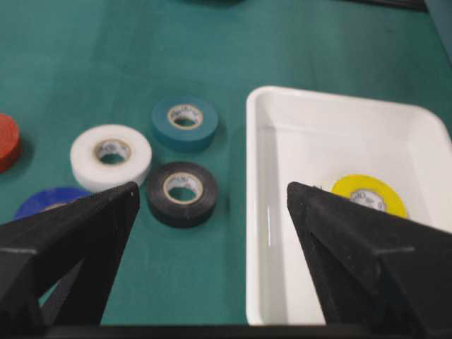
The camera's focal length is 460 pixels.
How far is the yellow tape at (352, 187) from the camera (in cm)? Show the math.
Real size ≈ 6.5 cm
Edge pixels: (338, 180), (402, 202)
Apparent size = √((402 - 338)² + (202 - 180)²) = 68 px
Depth = focal length × real size / apparent size = 460 × 6.5 / 68 = 44.0 cm
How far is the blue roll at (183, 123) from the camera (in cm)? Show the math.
Real size ≈ 6.6 cm
Edge pixels: (152, 123), (217, 123)
Apparent size = 217 - 152 = 65 px
Depth = focal length × real size / apparent size = 460 × 6.6 / 65 = 46.7 cm
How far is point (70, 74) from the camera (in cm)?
51.6
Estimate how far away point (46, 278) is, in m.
0.091
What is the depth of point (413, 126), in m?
0.521
